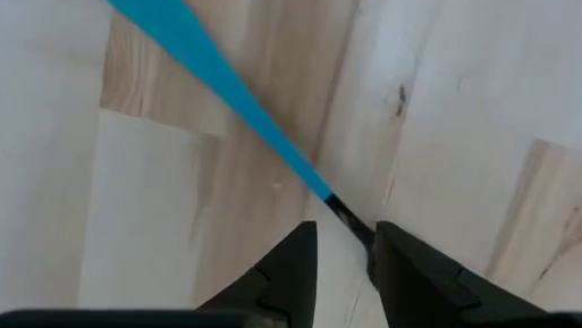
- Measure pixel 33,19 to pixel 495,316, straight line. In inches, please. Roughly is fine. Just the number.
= 6
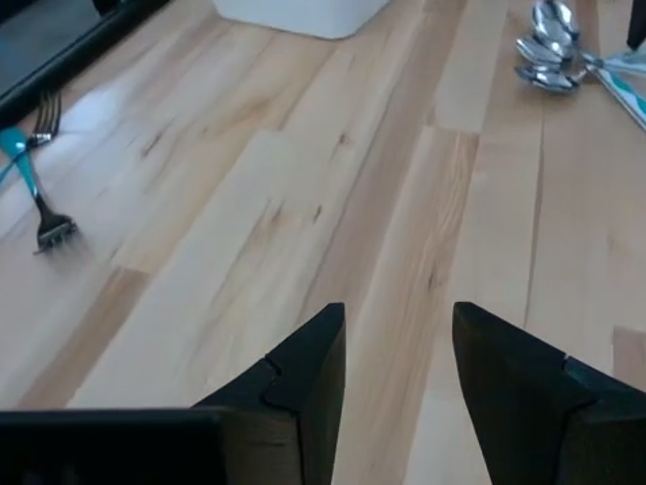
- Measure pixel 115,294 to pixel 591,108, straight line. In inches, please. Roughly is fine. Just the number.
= 15
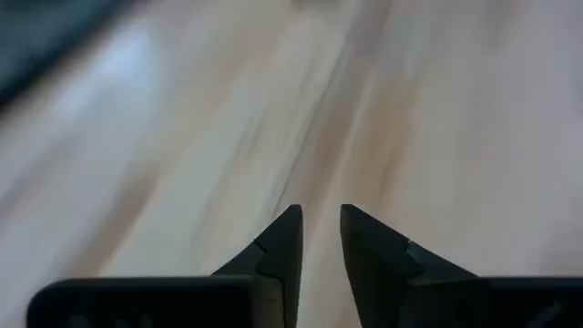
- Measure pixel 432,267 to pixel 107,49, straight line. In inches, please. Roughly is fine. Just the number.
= 16
